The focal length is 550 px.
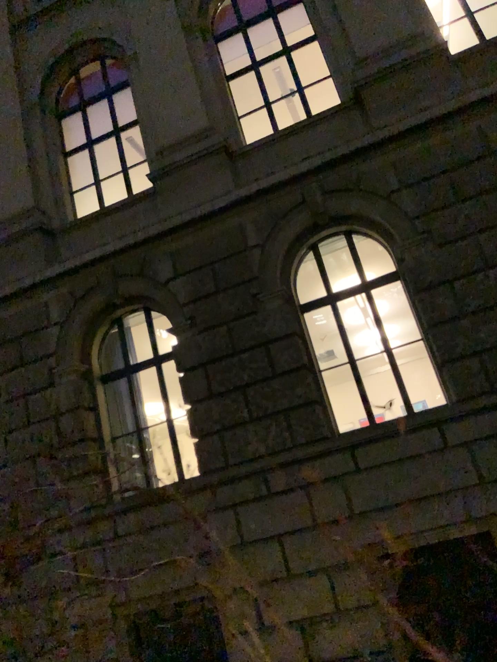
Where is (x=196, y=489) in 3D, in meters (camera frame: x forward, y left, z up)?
(1.33, 0.12, -0.40)

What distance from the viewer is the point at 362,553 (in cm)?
97

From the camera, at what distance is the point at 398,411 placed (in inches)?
58.3

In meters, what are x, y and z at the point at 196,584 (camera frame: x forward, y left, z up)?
(1.44, 0.13, -0.68)

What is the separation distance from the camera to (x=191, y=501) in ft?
4.37

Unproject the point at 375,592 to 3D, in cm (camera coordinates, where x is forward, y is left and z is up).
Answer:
(96, -22, -47)

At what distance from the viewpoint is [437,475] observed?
1.27m

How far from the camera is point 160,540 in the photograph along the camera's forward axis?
1434 mm

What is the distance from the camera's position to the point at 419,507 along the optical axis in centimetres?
90

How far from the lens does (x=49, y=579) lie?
1391 millimetres

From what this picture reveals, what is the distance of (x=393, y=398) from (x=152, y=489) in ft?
2.15

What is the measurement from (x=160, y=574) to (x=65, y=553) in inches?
10.1

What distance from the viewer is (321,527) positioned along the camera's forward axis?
3.79ft

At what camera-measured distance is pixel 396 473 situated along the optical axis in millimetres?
1160
